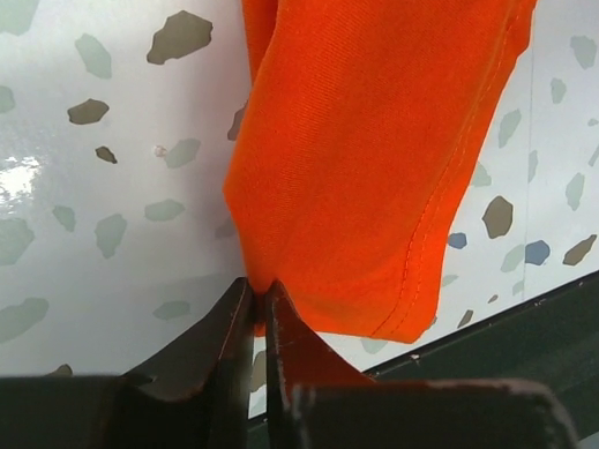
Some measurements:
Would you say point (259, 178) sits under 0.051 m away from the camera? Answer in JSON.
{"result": false}
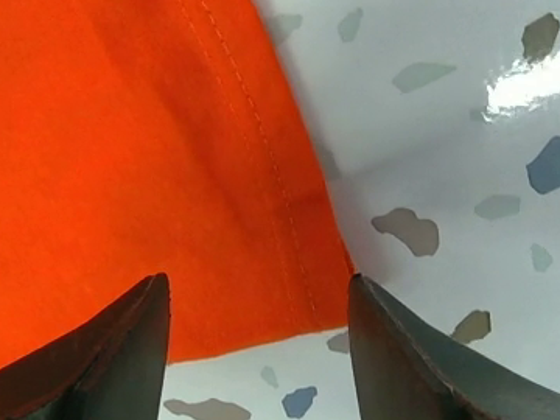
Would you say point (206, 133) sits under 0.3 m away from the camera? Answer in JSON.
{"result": true}
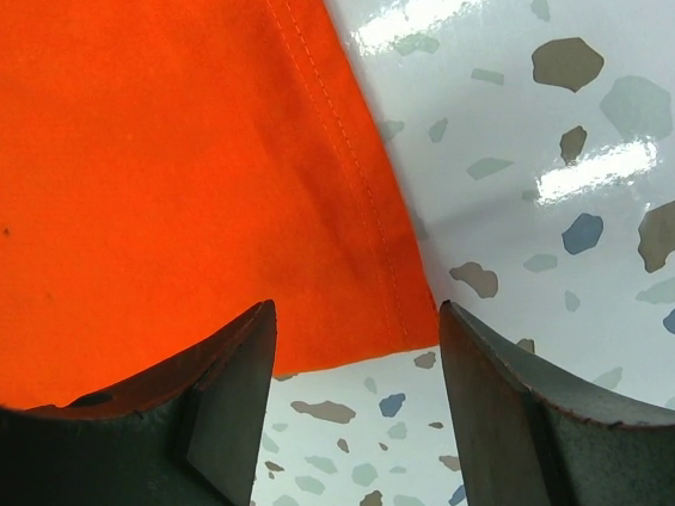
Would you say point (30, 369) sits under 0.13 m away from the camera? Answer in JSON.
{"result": false}
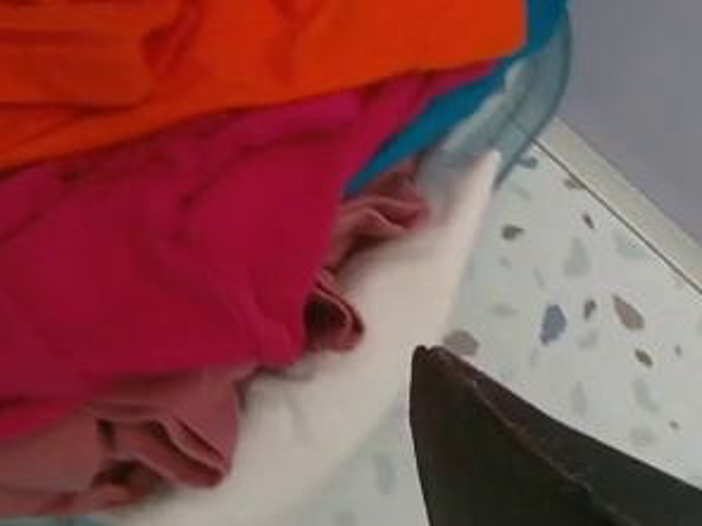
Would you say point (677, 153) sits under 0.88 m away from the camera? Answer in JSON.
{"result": true}
